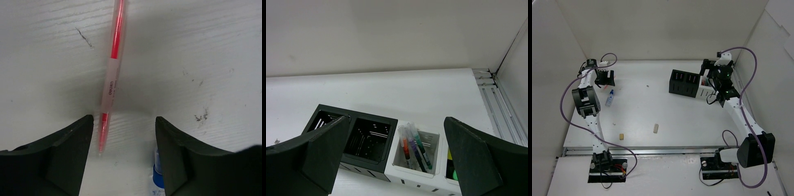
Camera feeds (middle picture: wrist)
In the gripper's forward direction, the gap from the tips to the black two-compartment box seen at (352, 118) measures 10.6 cm.
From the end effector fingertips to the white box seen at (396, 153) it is 16.8 cm.
